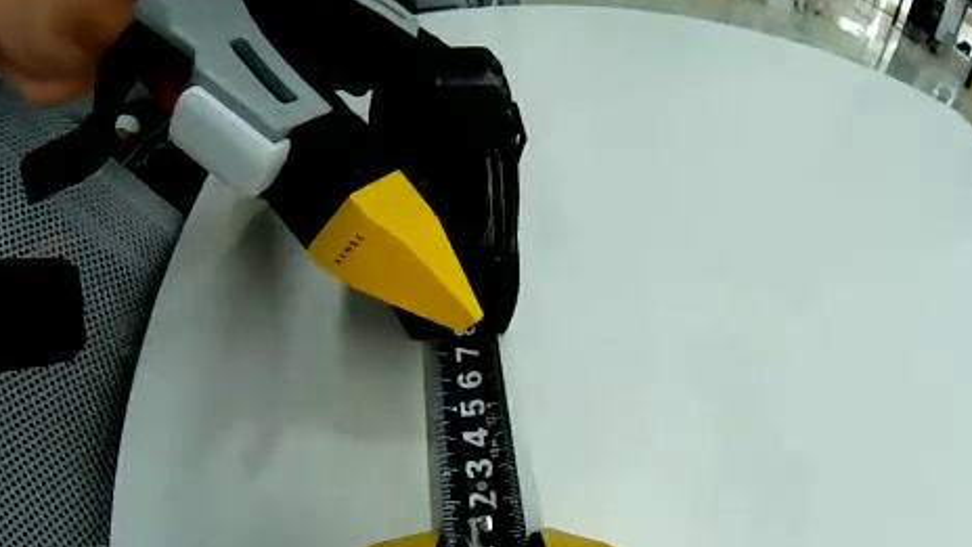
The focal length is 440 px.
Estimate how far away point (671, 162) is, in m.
0.220
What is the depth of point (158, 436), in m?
0.137
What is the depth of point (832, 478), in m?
0.128
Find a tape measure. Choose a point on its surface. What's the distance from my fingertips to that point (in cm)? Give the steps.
Where the fingertips would meet: pixel (503, 514), depth ≈ 12.5 cm
Tape measure: pixel (480, 518), depth ≈ 11.0 cm
Ahead = object depth − fingertip depth = 11.0 − 12.5 = -1.5 cm
Right of the fingertips ≈ -0.7 cm
Down from the fingertips ≈ -0.6 cm
Distance = √(ahead² + right² + down²) = √((-1.5)² + (-0.7)² + (-0.6)²) = 1.8 cm
